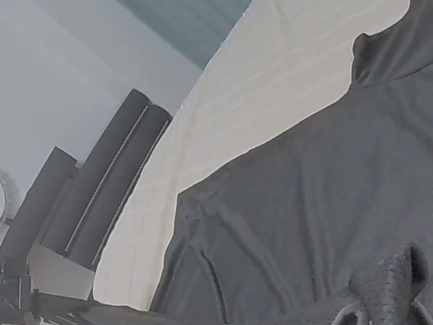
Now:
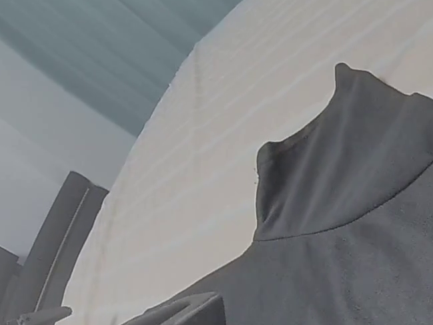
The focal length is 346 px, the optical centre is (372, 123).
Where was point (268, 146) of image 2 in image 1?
[363, 36]
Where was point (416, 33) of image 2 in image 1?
out of view
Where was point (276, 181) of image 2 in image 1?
[366, 57]
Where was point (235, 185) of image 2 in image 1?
[329, 68]
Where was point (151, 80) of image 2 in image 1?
[218, 13]
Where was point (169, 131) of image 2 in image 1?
[252, 46]
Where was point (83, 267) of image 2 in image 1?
[163, 152]
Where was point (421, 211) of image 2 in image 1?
out of view
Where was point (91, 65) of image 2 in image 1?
out of view
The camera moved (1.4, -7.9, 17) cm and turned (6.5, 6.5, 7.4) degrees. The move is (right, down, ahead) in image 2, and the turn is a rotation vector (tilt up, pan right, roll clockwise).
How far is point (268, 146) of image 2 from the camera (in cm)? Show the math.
Match in image 1: (363, 36)
Lens distortion: small
Corrected for the turn = (363, 36) rotated by (-6.5, -6.5, -7.4) degrees = (316, 80)
Parallax in y = 80 - 146 = -66 px
Pixels from centre = 80 - 123 = -43 px
Depth = (focal length * move down - pixels from centre * move ahead) / parallax = (346 * (-7.9) - (-43) * 17) / (-66) = (-2733.4 - (-731)) / (-66) = -2002.4 / (-66) = 30.3 cm
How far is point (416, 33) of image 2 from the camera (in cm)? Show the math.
Match in image 1: out of view, so can't triangulate
Estimated depth ≈ 30.8 cm
